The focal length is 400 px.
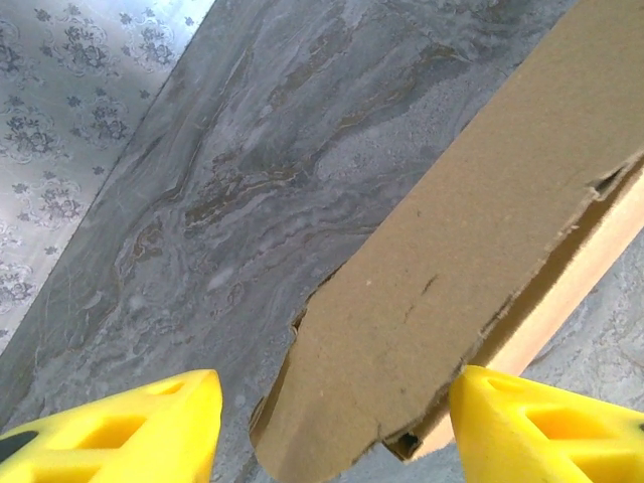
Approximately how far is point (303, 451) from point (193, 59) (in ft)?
1.764

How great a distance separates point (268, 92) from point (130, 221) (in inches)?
8.77

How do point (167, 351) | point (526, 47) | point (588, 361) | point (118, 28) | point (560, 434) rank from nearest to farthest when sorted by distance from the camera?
point (560, 434)
point (588, 361)
point (526, 47)
point (167, 351)
point (118, 28)

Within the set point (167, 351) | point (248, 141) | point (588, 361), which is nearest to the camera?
point (588, 361)

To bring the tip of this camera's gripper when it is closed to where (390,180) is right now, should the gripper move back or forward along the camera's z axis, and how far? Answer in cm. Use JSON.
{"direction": "forward", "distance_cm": 24.6}

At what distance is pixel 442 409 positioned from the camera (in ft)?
0.318

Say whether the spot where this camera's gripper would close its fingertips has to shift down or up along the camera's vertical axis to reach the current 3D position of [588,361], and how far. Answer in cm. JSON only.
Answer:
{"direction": "down", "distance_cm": 3.9}

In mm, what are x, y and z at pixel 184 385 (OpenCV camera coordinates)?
(-29, 29, 80)

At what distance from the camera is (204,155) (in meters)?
0.449

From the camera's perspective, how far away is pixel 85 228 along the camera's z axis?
0.500m

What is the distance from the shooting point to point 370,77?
0.384 meters

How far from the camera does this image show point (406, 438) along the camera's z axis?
10.1cm

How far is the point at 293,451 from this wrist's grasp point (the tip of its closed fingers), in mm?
24

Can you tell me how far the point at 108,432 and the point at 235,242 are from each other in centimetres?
32.4

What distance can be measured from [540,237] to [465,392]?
38mm

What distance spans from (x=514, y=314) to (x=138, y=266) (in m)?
0.424

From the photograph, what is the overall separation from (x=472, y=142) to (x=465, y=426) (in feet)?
0.248

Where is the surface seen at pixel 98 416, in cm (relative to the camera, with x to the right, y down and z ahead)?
(-4.1, 3.1, 7.0)

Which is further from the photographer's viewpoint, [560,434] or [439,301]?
[439,301]

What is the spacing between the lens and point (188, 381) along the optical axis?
8.2 cm

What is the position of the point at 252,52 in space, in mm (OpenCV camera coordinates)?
(-90, -227, 472)

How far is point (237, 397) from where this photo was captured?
33.4 cm

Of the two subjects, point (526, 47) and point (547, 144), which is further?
point (526, 47)

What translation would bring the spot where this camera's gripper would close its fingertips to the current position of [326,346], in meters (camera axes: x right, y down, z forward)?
(-0.001, -0.007, 0.015)

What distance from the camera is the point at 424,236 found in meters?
0.106

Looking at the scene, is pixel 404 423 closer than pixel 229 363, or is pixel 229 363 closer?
pixel 404 423

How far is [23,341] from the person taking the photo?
1.575ft
